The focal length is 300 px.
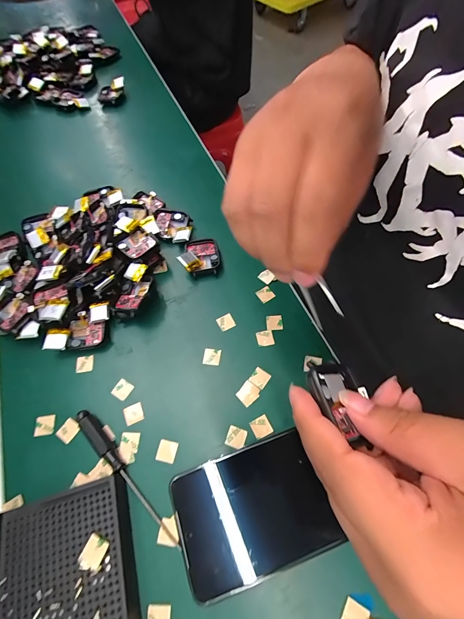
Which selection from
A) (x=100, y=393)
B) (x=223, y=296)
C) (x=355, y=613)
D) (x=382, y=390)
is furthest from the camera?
(x=223, y=296)

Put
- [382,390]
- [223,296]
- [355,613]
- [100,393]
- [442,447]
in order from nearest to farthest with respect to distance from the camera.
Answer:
[442,447] → [382,390] → [355,613] → [100,393] → [223,296]

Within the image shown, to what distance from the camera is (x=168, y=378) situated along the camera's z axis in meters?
0.28

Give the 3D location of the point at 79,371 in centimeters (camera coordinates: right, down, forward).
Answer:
(-14.4, 5.9, 28.2)

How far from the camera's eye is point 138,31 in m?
0.76

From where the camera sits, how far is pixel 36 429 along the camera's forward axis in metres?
0.26

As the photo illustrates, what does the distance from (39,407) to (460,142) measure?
360 millimetres

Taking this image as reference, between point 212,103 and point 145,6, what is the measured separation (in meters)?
0.32

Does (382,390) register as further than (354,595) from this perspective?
No

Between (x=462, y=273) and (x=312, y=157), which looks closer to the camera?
(x=312, y=157)

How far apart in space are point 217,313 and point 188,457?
0.436 feet

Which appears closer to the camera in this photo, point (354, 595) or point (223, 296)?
point (354, 595)

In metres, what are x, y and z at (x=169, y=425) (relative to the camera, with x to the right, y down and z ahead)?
(-0.053, 0.099, 0.256)

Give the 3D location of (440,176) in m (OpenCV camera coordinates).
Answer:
(0.122, -0.077, 0.174)

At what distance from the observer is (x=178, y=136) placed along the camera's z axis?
19.25 inches

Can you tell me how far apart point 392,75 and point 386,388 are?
20.8 cm

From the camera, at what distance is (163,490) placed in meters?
0.23

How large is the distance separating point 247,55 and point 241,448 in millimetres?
1084

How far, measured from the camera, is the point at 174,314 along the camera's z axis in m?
0.31

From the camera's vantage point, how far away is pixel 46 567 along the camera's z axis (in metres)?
0.20

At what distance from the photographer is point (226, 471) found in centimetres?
22.5

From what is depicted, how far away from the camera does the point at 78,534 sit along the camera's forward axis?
21.1cm

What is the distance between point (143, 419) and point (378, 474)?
19.9cm
